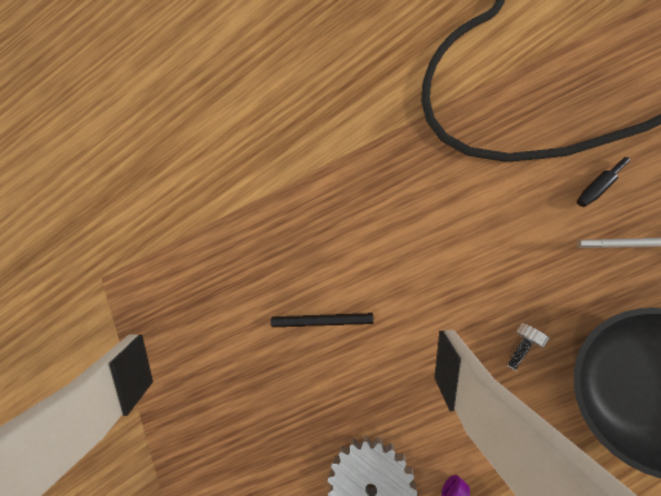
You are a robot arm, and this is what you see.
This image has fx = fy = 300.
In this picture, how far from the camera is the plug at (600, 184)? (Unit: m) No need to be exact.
0.17 m
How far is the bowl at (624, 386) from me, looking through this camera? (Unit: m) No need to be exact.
0.16 m
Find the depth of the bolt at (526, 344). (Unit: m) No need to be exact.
0.17 m
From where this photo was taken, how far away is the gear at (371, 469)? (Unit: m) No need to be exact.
0.17 m
